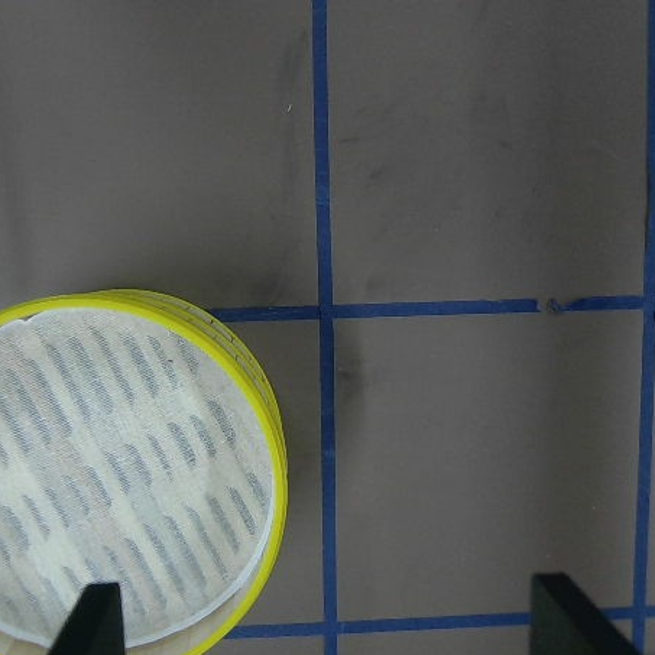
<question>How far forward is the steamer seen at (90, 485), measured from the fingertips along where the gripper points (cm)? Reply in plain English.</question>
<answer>That'd be 24.7 centimeters.</answer>
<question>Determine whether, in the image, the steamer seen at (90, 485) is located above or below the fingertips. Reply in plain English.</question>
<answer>The steamer seen at (90, 485) appears above the fingertips in the image.</answer>
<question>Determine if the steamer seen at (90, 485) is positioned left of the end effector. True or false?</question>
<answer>true</answer>
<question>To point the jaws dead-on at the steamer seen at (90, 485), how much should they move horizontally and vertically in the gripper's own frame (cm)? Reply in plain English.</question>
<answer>It's 12.4 centimeters left and 5.4 centimeters down in the gripper's frame.</answer>
